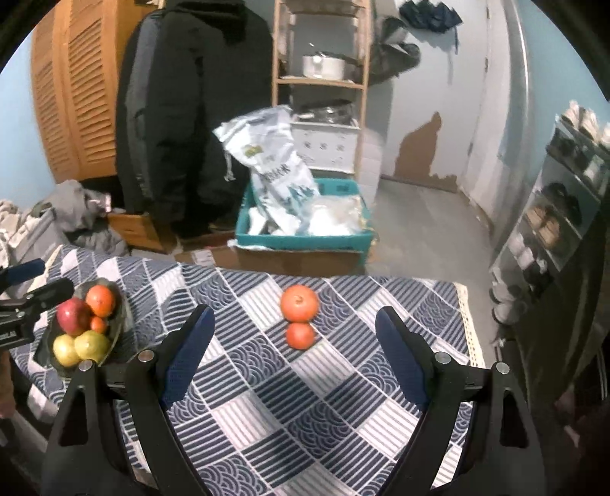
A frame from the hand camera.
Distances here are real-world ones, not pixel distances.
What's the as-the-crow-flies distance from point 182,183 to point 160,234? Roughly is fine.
roughly 40 cm
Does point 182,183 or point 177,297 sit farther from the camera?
point 182,183
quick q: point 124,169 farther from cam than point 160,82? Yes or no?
yes
